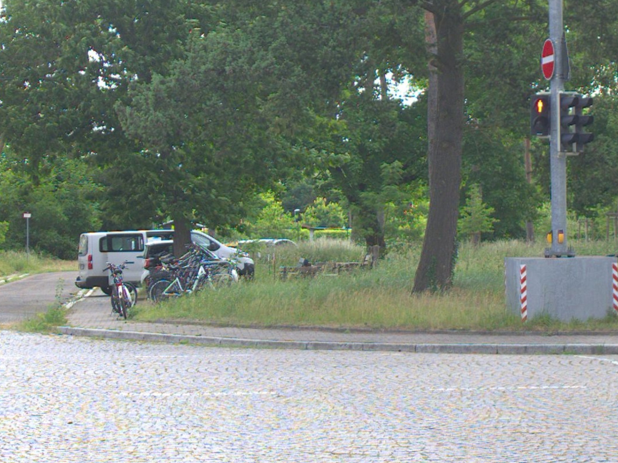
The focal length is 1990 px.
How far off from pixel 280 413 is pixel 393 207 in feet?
171

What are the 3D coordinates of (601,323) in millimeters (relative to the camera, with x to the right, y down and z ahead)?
(4195, 1320, 28799)

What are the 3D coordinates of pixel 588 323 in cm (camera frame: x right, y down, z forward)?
(401, 132, 2879)

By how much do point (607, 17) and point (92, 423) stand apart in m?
23.1

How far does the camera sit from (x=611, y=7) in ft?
104

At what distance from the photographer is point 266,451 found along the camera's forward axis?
14.3 meters

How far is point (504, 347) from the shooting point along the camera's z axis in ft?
88.6

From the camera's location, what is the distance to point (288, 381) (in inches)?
817

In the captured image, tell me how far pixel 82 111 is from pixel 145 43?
2.84 meters

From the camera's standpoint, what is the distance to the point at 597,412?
17.2 m

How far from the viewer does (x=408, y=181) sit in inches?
2700

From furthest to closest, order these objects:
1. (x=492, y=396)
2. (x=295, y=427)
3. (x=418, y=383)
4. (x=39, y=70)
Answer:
(x=39, y=70)
(x=418, y=383)
(x=492, y=396)
(x=295, y=427)

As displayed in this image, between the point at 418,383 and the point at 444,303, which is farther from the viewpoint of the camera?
the point at 444,303

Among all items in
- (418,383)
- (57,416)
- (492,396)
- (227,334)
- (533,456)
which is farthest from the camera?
(227,334)

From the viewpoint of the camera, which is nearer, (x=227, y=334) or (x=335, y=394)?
(x=335, y=394)

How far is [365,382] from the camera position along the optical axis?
67.5 ft

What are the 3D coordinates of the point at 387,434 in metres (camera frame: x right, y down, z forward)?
(0.61, 1.57, 15.51)

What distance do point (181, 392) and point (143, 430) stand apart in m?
3.85

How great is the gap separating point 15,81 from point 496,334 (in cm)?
2223

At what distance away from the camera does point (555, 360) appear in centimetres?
2397

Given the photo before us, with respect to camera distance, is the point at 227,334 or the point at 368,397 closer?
the point at 368,397

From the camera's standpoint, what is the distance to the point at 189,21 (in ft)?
153

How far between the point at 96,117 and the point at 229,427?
32196 mm
